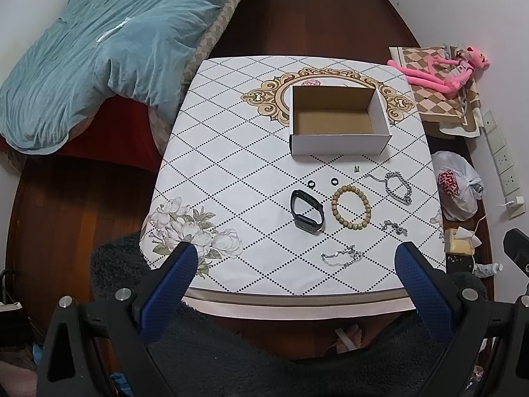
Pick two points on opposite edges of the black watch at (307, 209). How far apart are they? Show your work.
True size: about 6.5 cm
Edge pixels: (307, 193), (307, 231)
Size in the image = 231 - 193 = 38 px
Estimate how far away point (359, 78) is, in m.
0.551
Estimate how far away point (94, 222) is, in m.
0.806
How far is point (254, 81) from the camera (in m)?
0.540
